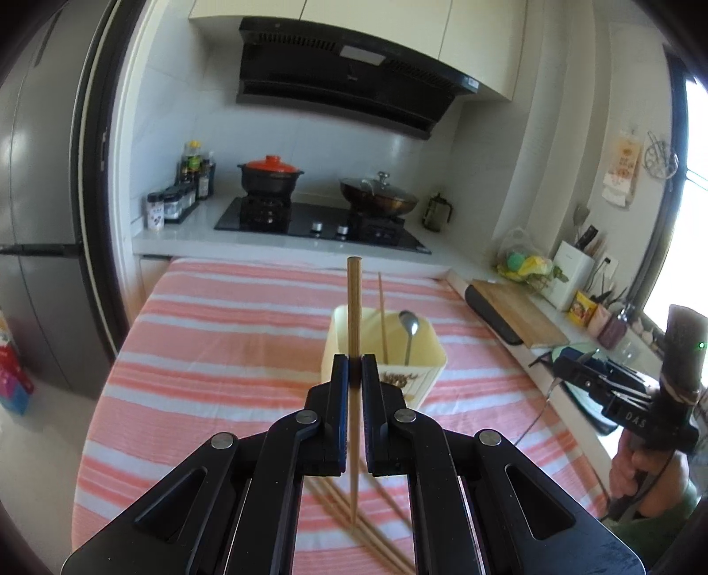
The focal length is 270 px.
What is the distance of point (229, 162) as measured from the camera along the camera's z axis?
3.397 ft

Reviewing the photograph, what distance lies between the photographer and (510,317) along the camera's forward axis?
2.097 feet

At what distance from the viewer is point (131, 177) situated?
1.664ft

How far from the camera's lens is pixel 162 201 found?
62.8 cm

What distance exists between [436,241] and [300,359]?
902 mm

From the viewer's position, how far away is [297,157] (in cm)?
111.2

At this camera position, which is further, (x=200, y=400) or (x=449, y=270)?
(x=449, y=270)

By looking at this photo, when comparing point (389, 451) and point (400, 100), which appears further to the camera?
point (400, 100)

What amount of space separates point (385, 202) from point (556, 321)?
0.739 m

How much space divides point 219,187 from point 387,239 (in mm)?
796

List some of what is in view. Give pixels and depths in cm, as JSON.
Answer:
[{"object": "striped tablecloth", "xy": [221, 336], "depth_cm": 46.0}, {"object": "cream utensil holder", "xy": [421, 358], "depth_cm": 41.5}]

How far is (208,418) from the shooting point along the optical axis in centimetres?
31.8

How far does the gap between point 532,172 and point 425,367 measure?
101.1cm

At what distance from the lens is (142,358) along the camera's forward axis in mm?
356

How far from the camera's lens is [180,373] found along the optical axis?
36.4 cm

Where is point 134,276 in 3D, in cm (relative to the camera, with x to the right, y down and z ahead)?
(-64.7, -4.7, 62.4)

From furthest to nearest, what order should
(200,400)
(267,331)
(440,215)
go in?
1. (440,215)
2. (267,331)
3. (200,400)

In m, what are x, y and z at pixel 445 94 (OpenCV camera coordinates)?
(0.398, -0.836, 0.884)
